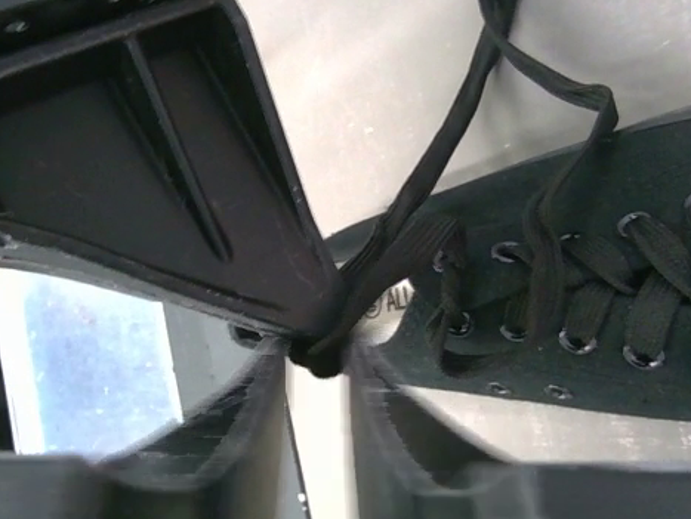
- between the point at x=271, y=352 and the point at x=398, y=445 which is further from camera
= point at x=271, y=352
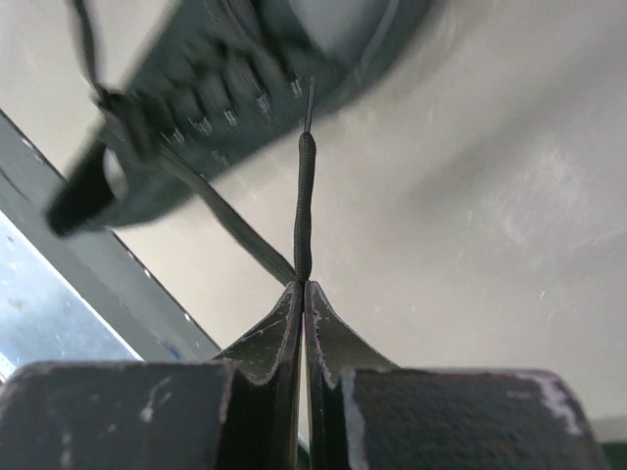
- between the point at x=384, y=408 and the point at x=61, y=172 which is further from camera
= point at x=61, y=172
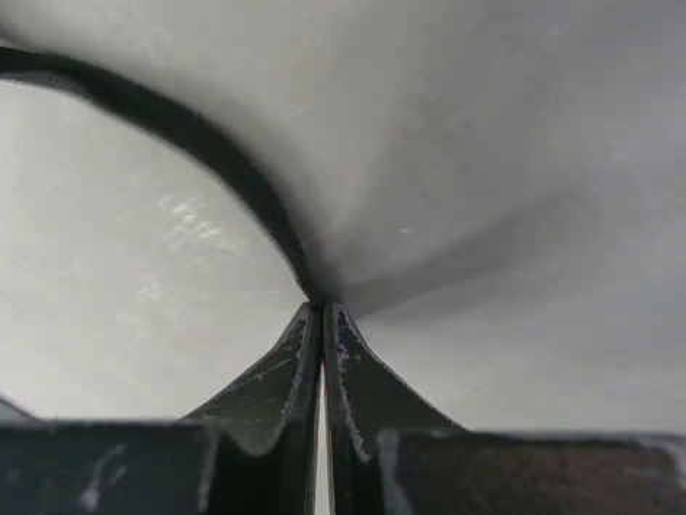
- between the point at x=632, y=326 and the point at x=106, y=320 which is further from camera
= point at x=106, y=320
